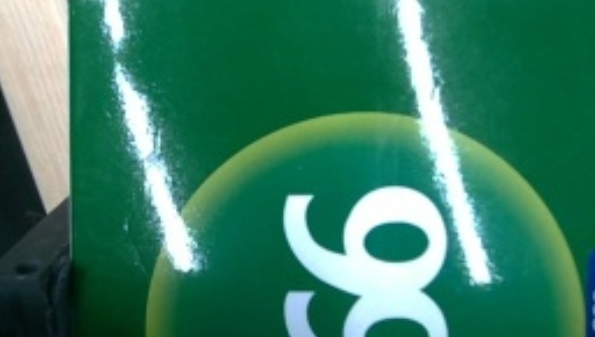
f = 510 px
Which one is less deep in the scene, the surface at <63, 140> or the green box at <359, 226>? The nearer one is the green box at <359, 226>.
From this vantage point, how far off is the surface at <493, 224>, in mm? The depth is 67 millimetres.
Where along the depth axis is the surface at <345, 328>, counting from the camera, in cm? Depth: 7 centimetres.
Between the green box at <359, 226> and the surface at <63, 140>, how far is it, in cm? Looks like 15 centimetres.
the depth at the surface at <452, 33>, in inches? The camera is 3 inches from the surface at <452, 33>.
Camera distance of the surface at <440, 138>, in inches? 3 inches.
